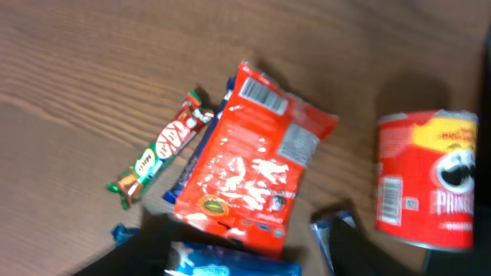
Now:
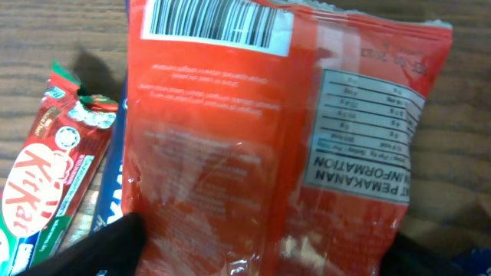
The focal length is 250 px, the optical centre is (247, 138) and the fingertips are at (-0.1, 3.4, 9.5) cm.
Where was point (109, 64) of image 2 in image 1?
[210, 95]
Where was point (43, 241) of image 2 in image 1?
[165, 162]
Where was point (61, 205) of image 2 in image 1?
[177, 150]
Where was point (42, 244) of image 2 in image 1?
[165, 163]
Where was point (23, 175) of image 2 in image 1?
[169, 133]
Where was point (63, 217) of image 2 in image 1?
[175, 155]
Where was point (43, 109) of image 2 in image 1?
[183, 109]
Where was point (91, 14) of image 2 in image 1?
[207, 72]
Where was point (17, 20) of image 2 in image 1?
[173, 65]
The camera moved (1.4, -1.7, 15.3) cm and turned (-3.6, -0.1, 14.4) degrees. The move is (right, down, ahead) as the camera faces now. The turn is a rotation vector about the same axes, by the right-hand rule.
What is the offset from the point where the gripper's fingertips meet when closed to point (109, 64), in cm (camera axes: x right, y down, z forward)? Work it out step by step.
Match in image 1: (210, 95)
Lens distortion: small
With the camera's turn undone = (210, 95) rotated by (3.6, 0.1, -14.4) degrees = (198, 89)
Disparity in x = 198 - 109 = 89 px
Pixels from centre = 198 - 247 = -49 px
Depth = (focal length × move right - pixels from centre × move ahead) / disparity = (250 × 1.4 - (-49) × 15.3) / 89 = (350 - (-749.7)) / 89 = 1099.7 / 89 = 12.4 cm
Right of the camera = (x - centre x) × depth / focal length = (109 - 247) × 12.4 / 250 = -6.8 cm
Down from the camera = (y - centre y) × depth / focal length = (64 - 138) × 12.4 / 250 = -3.7 cm
Offset = (right, down, depth) - fingertips = (-6.8, -3.7, 12.4) - (-0.1, 3.4, 9.5) = (-6.7, -7.1, 2.9) cm
Is that point where the fingertips would close? no
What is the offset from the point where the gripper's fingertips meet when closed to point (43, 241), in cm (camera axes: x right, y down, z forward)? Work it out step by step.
Match in image 1: (165, 162)
Lens distortion: small
With the camera's turn undone = (165, 162) rotated by (3.6, 0.1, -14.4) degrees = (173, 166)
Disparity in x = 173 - 43 = 130 px
Pixels from centre = 173 - 247 = -74 px
Depth = (focal length × move right - pixels from centre × move ahead) / disparity = (250 × 1.4 - (-74) × 15.3) / 130 = (350 - (-1132.2)) / 130 = 1482.2 / 130 = 11.4 cm
Right of the camera = (x - centre x) × depth / focal length = (43 - 247) × 11.4 / 250 = -9.3 cm
Down from the camera = (y - centre y) × depth / focal length = (241 - 138) × 11.4 / 250 = 4.7 cm
Offset = (right, down, depth) - fingertips = (-9.3, 4.7, 11.4) - (-0.1, 3.4, 9.5) = (-9.2, 1.3, 1.9) cm
Is that point where the fingertips would close? no
